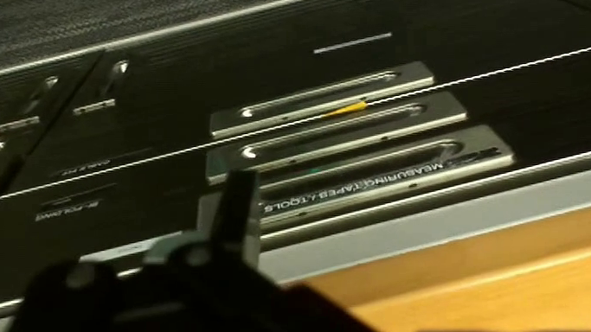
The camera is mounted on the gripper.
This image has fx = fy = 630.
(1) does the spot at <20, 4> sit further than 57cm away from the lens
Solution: Yes.
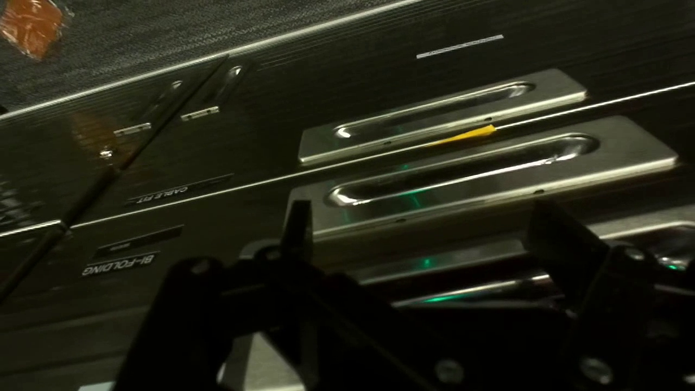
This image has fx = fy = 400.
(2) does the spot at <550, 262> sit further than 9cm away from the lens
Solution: Yes.
